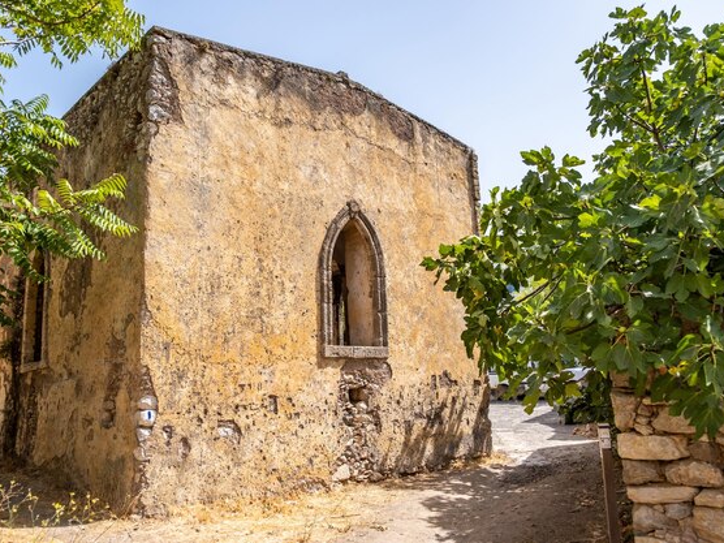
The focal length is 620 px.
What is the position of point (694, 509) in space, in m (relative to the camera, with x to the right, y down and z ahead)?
(1.99, 1.42, 3.70)

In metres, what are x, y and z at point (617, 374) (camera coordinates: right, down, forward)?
(1.66, 0.67, 4.01)

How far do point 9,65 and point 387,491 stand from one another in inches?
236

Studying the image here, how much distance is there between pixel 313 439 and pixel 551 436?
6.11 m

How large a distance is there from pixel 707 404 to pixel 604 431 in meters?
1.63

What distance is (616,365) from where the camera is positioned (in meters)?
3.32

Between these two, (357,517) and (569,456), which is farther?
(569,456)

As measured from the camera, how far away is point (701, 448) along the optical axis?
12.2ft

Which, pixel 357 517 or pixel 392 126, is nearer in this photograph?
pixel 357 517

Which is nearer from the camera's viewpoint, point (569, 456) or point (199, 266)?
point (199, 266)

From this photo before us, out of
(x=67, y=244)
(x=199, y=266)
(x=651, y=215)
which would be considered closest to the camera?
(x=651, y=215)

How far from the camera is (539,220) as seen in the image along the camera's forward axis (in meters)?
4.17

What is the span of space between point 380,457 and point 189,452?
2685 millimetres

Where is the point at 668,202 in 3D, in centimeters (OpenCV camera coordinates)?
(152, -34, 307)

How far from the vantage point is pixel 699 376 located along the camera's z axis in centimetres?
333

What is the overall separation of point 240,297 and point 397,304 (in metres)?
2.54

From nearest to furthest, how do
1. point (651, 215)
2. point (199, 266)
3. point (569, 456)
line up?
1. point (651, 215)
2. point (199, 266)
3. point (569, 456)

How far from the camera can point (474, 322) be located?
14.7 ft

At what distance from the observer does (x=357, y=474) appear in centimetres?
770

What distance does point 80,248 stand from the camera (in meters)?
5.72

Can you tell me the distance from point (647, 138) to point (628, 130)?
27 cm

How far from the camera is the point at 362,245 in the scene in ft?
28.4

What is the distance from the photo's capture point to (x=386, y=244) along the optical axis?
8761 mm
